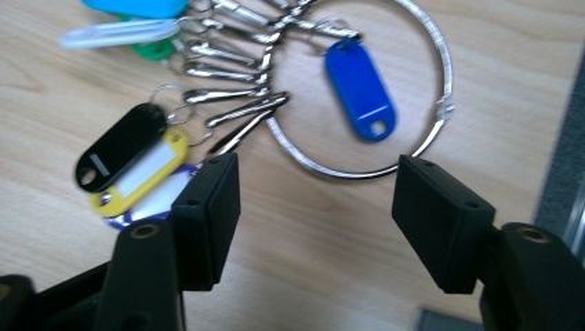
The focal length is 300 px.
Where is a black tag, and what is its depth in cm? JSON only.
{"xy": [119, 148], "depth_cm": 12.6}
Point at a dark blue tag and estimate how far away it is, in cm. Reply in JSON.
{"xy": [358, 86], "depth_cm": 13.3}
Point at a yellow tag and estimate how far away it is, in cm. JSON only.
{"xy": [163, 159], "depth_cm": 12.7}
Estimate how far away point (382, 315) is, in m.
0.132
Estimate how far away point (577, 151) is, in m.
0.139
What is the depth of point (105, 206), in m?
0.124
